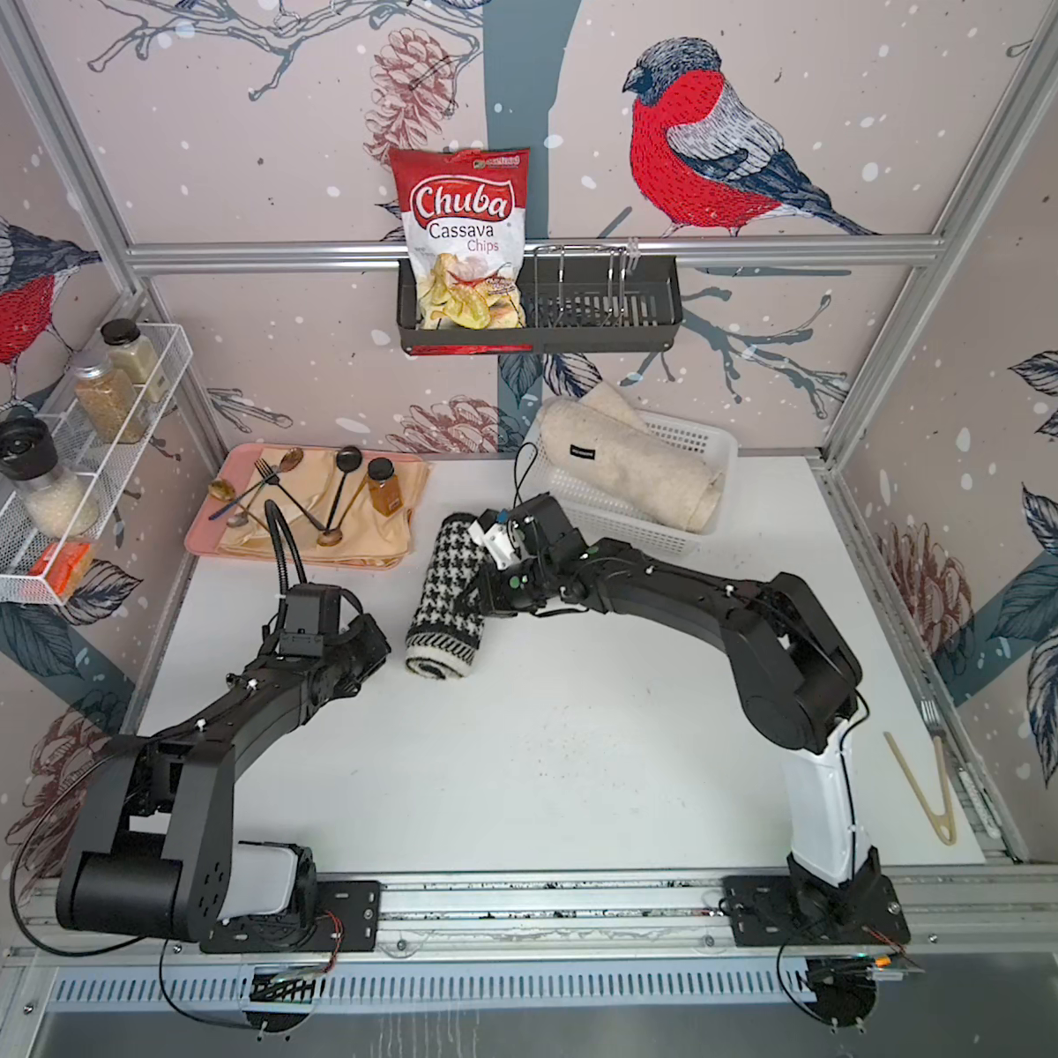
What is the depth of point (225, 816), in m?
0.460
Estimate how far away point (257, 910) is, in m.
0.590
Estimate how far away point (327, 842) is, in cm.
81.1
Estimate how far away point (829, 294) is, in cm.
105.6
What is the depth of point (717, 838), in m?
0.809
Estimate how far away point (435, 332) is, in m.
0.891
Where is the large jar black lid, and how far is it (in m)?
(22, 450), 0.647 m
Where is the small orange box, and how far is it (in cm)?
(61, 565), 66.9 cm
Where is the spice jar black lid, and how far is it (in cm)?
(129, 353), 82.1 cm
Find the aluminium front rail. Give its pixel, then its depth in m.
(516, 920), 0.758 m
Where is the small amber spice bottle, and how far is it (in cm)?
(385, 497), 109.9 cm
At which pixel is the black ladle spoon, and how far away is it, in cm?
(349, 459), 121.6 cm
